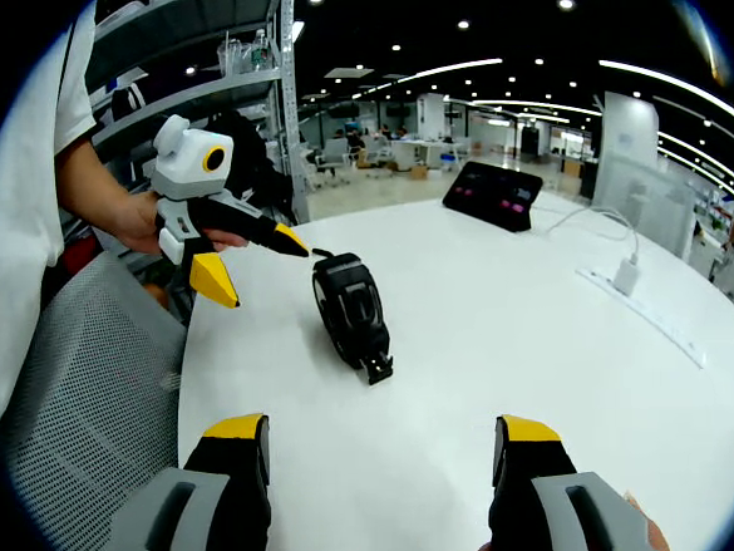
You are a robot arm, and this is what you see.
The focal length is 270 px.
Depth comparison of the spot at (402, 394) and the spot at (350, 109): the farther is the spot at (350, 109).
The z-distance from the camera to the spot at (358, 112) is 4.96 m.
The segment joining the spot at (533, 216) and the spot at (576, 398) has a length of 0.53 m.
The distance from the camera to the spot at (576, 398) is 0.16 m.
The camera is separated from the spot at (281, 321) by 0.30 m.
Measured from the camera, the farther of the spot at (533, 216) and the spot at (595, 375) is the spot at (533, 216).
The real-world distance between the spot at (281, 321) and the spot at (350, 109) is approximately 5.90 m.
